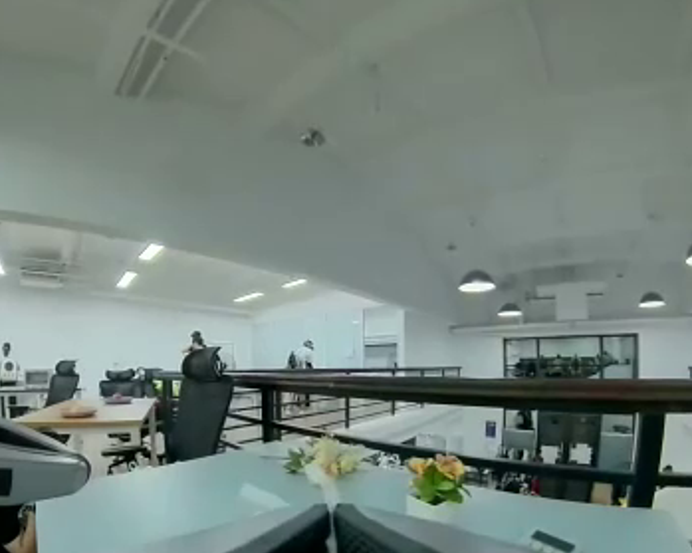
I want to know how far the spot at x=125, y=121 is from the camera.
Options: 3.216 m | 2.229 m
2.229 m
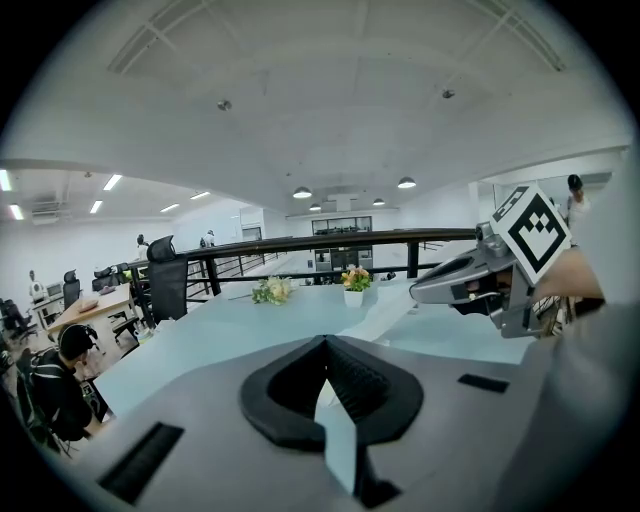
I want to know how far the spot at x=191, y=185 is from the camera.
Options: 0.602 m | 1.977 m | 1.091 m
1.977 m
